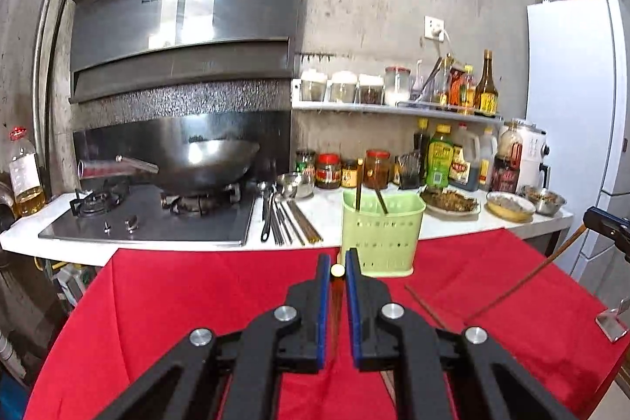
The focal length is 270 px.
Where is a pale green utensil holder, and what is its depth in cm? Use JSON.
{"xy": [381, 233], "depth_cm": 43.9}
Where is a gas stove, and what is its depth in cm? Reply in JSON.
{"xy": [159, 216], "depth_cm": 61.1}
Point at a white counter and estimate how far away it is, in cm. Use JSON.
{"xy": [444, 227], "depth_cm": 66.6}
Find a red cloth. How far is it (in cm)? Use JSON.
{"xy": [203, 308], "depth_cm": 35.7}
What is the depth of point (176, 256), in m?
0.473
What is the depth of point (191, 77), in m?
0.719
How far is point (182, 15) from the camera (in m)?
0.612
